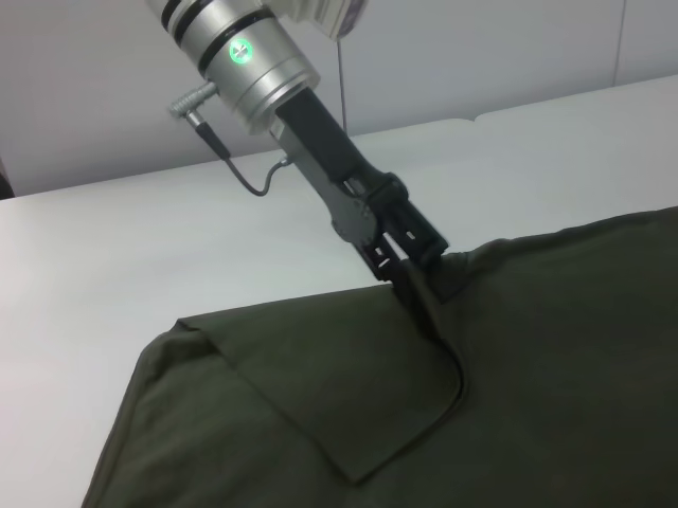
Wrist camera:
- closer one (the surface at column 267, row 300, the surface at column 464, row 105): The surface at column 267, row 300.
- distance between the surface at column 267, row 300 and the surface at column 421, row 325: 126 millimeters.
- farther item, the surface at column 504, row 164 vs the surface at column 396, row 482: The surface at column 504, row 164.
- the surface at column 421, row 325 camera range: 446 millimeters.
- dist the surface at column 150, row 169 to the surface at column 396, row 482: 552 millimeters.
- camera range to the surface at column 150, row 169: 773 millimeters.
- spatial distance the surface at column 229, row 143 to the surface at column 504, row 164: 328 millimeters.
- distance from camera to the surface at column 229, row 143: 782 millimeters.
